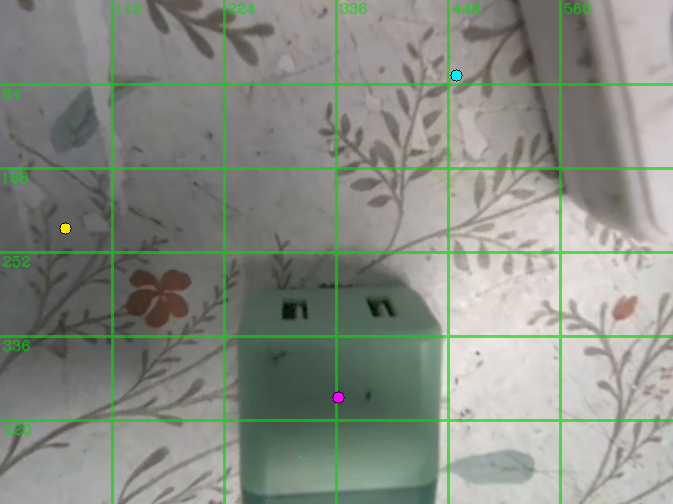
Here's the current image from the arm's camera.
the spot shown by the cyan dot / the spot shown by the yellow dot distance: 9 cm
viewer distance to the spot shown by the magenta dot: 10 cm
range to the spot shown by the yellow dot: 11 cm
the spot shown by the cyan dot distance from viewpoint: 11 cm
